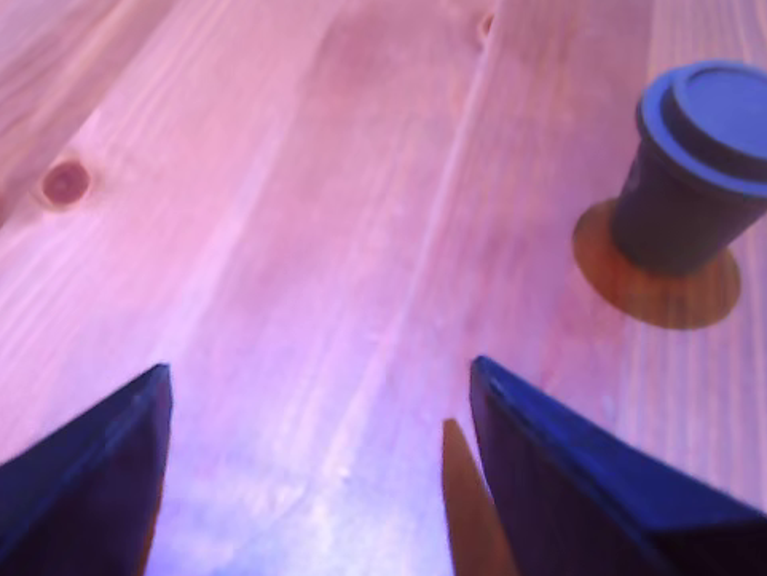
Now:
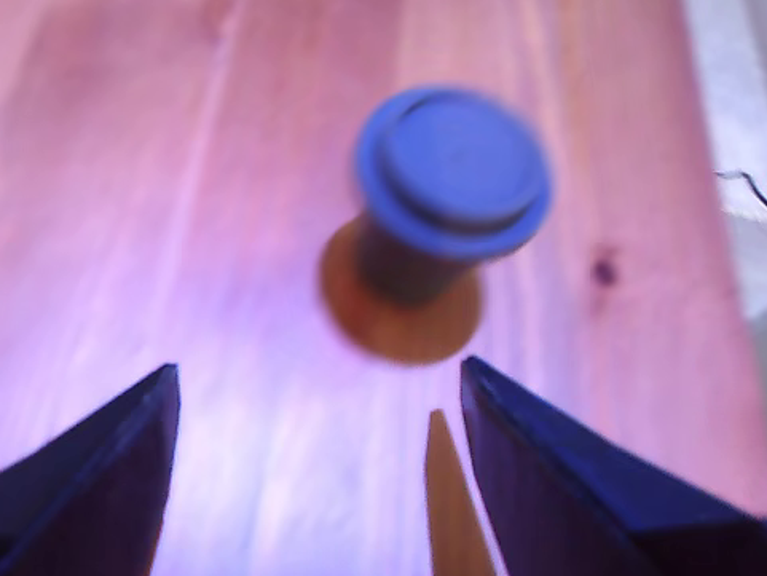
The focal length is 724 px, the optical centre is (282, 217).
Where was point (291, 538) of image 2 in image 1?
hidden
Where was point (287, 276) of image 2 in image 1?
[544, 238]
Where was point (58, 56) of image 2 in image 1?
[343, 50]
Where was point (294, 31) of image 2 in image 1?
[547, 47]
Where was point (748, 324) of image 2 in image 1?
out of view
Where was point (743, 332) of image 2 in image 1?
out of view
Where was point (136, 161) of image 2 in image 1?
[408, 133]
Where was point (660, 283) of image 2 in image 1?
out of view
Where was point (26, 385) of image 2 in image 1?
[317, 286]
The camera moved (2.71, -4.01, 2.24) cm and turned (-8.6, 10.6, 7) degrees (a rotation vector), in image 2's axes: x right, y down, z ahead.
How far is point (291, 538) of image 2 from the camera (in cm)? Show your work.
Match in image 1: hidden, so can't triangulate
Depth ≈ 13.1 cm
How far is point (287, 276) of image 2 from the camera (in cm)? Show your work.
Match in image 1: (544, 238)
Lens distortion: small
Corrected for the turn = (544, 238) rotated by (8.6, -10.6, -7) degrees = (396, 107)
Parallax in y = 107 − 276 = -169 px
Pixels from centre = 107 − 217 = -110 px
Depth = (focal length × move down − pixels from centre × move ahead) / parallax = (724 × (-4.01) − (-110) × 2.24) / (-169) = (-2903.24 − (-246.4)) / (-169) = -2656.84 / (-169) = 15.7 cm
